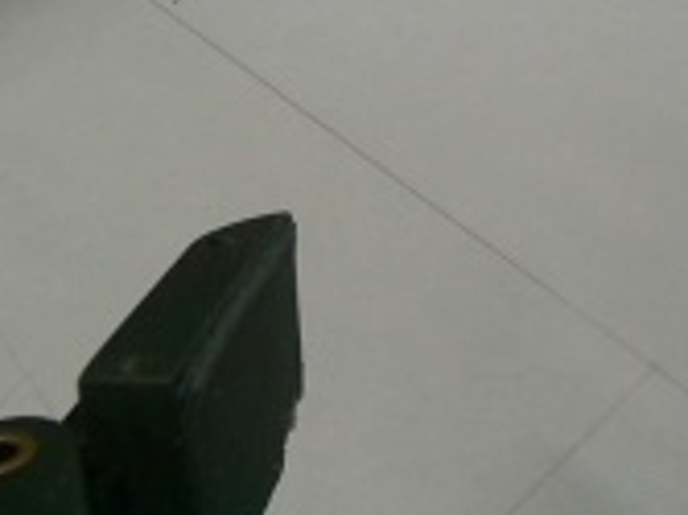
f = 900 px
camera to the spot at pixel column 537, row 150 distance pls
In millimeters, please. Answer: The camera is 209 mm from the spot at pixel column 537, row 150.
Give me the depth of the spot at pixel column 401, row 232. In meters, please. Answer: Somewhere near 0.206 m.
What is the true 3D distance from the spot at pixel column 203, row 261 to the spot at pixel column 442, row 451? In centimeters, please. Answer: approx 9.1 cm
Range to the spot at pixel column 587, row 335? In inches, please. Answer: Roughly 6.9 in.
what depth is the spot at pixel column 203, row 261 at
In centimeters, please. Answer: Approximately 9.3 cm.
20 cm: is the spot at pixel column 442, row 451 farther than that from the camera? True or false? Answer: false
